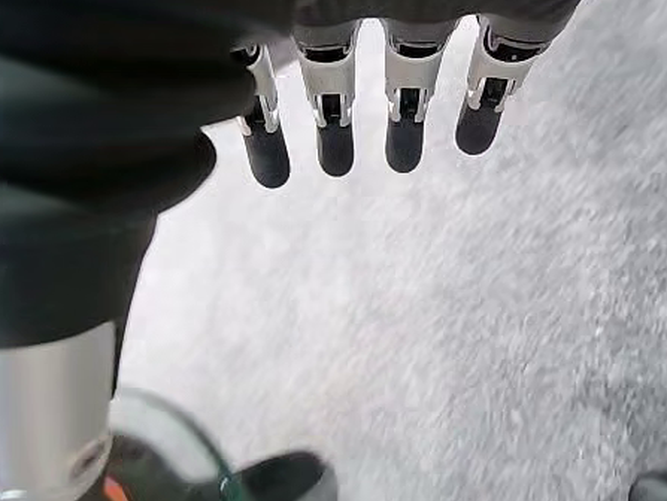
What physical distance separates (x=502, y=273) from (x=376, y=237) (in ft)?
0.722

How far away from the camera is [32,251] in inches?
2.06

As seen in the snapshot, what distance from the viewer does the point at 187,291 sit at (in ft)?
3.295

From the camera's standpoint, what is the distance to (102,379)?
0.226ft

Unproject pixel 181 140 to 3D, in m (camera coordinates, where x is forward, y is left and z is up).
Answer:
(0.062, 0.019, 0.014)

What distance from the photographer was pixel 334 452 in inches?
26.87

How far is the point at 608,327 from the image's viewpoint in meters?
0.531

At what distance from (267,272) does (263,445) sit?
301mm

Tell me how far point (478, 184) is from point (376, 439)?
0.401 meters

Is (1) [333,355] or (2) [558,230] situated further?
(1) [333,355]

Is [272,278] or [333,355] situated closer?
[333,355]

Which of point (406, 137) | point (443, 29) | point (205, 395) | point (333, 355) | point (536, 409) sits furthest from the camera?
point (205, 395)

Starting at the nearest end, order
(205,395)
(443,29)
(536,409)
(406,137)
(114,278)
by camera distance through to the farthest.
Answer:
1. (114,278)
2. (443,29)
3. (406,137)
4. (536,409)
5. (205,395)

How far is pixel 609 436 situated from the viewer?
1.613 ft

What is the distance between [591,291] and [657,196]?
0.456 feet

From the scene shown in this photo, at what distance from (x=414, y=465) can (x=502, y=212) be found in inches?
14.49

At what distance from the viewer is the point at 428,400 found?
626 mm

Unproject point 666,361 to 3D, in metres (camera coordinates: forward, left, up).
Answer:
(0.486, -0.359, -0.120)

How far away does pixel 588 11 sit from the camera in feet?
2.323

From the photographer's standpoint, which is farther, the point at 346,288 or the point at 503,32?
the point at 346,288

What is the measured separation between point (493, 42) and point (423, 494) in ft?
1.932

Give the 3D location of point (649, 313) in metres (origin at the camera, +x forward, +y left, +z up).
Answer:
(0.512, -0.357, -0.072)

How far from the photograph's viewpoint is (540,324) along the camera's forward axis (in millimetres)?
575
